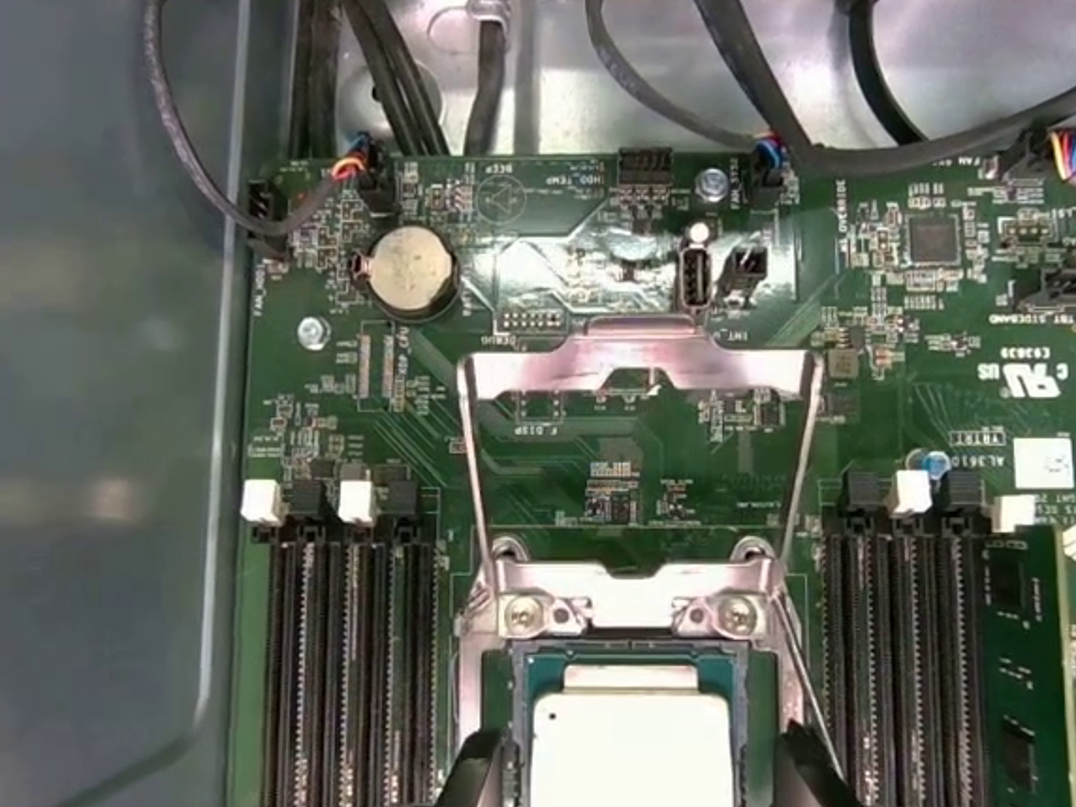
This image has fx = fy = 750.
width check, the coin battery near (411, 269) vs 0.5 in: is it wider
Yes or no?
yes
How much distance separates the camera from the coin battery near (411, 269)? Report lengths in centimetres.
about 17.1 cm
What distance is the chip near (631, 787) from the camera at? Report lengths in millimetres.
about 155 mm
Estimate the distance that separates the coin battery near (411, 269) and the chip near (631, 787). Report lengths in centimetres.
about 12.3 cm
